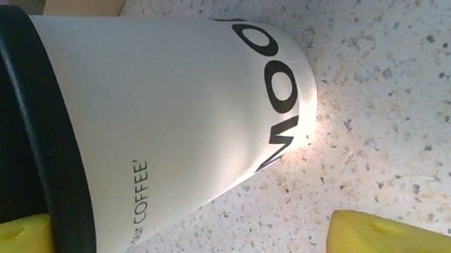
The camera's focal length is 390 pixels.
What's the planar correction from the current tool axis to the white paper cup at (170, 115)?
Move the gripper 0.7 centimeters left and 2.2 centimeters up.
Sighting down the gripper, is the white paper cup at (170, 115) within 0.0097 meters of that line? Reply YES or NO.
NO
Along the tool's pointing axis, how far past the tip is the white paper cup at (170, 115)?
1.8 centimeters from the fingertips.
